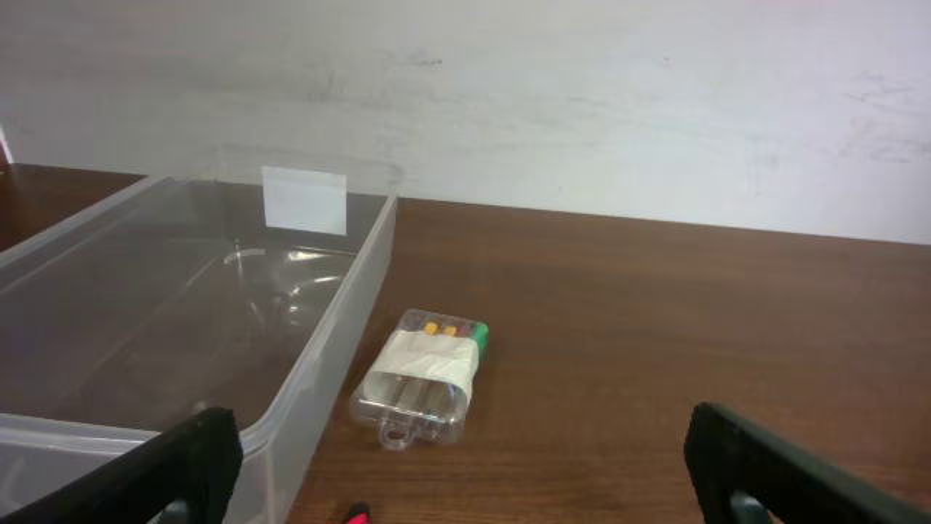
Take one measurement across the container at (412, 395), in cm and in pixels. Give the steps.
True size ≈ 6.5 cm
Opposite edges: (371, 368), (470, 395)
Size in pixels = sqrt((470 - 371)^2 + (395 - 368)^2) = 103 px
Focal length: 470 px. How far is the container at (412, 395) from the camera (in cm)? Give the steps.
Depth = focal length * true size / size in pixels = 470 * 6.5 / 103 = 29.7 cm
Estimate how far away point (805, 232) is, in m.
0.657
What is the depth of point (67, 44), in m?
0.544
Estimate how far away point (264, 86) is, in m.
0.565
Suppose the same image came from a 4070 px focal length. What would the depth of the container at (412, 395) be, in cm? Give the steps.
Depth = focal length * true size / size in pixels = 4070 * 6.5 / 103 = 256.8 cm
